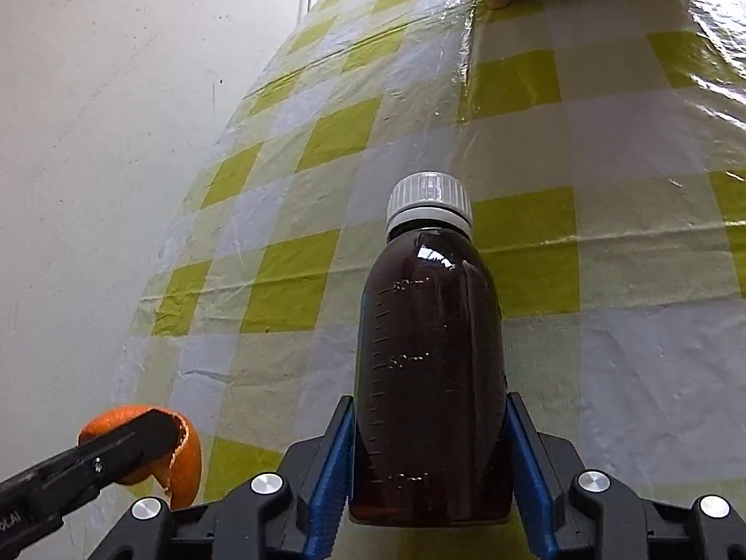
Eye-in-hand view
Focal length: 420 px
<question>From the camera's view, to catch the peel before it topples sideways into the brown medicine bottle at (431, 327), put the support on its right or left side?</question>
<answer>right</answer>
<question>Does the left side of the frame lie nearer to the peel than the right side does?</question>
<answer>yes</answer>
